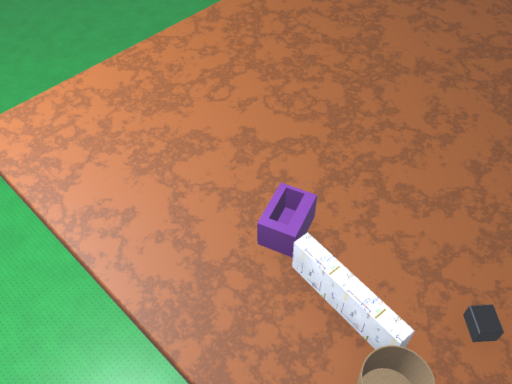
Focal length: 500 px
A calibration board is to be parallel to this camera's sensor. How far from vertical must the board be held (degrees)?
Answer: 50 deg
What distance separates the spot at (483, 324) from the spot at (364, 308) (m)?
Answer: 0.14 metres
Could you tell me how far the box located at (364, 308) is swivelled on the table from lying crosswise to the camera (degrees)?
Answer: 51 deg
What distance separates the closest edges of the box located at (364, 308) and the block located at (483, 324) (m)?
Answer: 0.08 metres
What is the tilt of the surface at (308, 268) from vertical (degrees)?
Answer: 0 deg
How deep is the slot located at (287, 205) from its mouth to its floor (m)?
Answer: 0.04 metres
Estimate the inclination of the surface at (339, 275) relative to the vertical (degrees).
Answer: 90 deg
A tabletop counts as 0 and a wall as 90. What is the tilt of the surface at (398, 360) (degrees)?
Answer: 87 deg
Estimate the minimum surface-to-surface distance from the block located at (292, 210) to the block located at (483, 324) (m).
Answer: 0.22 metres
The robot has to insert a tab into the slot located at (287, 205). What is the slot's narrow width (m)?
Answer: 0.03 metres
